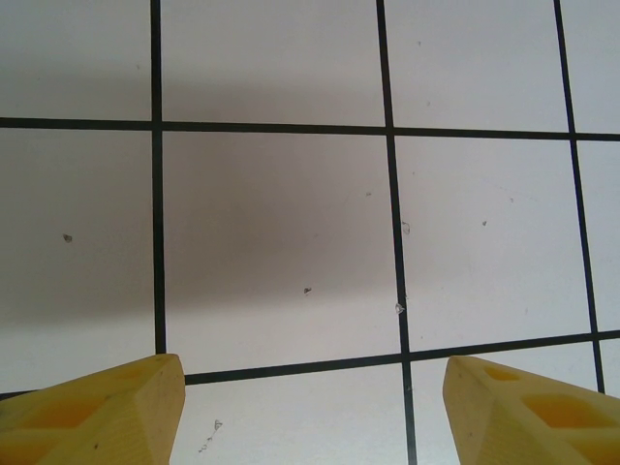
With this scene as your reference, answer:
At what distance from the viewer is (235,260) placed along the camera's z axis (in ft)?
0.506

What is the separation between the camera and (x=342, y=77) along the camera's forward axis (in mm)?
171

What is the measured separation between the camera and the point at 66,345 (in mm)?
139

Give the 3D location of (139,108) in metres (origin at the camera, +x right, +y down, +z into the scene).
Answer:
(-0.067, -0.050, 0.152)

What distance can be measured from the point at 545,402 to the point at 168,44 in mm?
173

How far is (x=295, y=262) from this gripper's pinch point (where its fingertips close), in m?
0.069

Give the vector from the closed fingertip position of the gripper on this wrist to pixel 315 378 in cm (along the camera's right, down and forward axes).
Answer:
(0.2, 2.4, 6.2)

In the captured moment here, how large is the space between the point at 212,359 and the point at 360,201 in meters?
0.089

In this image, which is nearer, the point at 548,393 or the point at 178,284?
the point at 548,393

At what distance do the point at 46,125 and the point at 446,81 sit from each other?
0.172 metres

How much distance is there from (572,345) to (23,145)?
0.251 meters

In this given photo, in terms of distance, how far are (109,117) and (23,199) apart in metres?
0.044

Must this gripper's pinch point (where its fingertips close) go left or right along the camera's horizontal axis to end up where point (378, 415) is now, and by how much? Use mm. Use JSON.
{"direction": "right", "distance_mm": 28}

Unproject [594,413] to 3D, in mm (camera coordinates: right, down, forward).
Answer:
(50, 31, 66)

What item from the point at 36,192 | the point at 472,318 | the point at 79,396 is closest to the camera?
the point at 79,396

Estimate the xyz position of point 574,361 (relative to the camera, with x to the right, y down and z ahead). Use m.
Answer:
(0.126, 0.060, 0.180)

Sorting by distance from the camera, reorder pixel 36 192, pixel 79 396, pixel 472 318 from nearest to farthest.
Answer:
pixel 79 396, pixel 36 192, pixel 472 318

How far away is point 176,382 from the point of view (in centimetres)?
9.0

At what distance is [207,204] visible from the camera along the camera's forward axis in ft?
0.505

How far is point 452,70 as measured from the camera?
18.2 cm

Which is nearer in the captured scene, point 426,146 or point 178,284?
point 178,284

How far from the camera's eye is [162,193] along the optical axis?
15.1cm

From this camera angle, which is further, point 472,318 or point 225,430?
point 472,318

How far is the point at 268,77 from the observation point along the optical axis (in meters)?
0.164

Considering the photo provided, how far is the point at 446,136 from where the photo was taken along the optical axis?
0.178m

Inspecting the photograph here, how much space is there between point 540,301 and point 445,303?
0.164 ft

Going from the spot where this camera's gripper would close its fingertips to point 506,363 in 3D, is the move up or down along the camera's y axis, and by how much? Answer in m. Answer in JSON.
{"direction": "down", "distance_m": 0.025}
